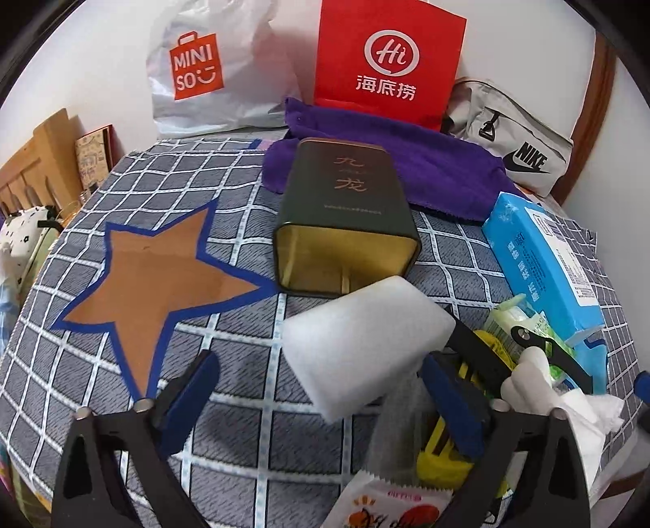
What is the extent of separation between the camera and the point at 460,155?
0.341 m

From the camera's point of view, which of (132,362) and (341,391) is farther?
(132,362)

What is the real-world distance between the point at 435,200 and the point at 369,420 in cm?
20.5

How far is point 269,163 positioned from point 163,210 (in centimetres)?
11.6

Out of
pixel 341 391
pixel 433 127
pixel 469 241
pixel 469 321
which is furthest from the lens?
pixel 433 127

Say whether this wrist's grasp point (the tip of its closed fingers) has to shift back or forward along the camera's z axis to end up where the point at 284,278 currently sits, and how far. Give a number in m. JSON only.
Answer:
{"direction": "forward", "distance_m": 0.025}

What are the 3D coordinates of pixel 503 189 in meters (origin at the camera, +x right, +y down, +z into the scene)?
(0.274, -0.139, 0.283)

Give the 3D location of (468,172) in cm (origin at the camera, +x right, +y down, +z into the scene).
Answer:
(23.4, -17.5, 31.9)

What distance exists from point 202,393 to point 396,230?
118 mm

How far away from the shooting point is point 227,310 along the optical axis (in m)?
0.153

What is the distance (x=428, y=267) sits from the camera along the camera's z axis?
19.3 cm

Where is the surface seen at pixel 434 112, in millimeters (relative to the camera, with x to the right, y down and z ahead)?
(192, -289, 321)

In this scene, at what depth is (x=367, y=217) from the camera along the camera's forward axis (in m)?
0.125

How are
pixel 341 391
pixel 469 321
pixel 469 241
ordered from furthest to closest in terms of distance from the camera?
pixel 469 241 > pixel 469 321 > pixel 341 391

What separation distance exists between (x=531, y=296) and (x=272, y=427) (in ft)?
0.731

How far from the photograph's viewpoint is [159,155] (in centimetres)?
26.4

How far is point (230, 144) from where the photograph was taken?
29.2 cm

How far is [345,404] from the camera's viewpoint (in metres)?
0.094

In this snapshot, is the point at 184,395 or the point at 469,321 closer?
the point at 184,395

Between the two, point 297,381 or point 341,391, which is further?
point 297,381

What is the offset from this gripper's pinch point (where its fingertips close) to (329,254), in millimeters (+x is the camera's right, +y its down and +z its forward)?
(5, -50, 5)

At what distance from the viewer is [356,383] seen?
9.5 cm

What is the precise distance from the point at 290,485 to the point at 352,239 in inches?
5.25

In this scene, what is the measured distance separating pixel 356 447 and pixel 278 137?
0.375m

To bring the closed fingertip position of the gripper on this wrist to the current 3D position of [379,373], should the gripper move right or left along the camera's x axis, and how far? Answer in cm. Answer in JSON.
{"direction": "right", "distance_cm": 2.5}

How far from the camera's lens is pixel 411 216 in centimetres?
13.4

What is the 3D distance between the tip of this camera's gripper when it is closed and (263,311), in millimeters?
47
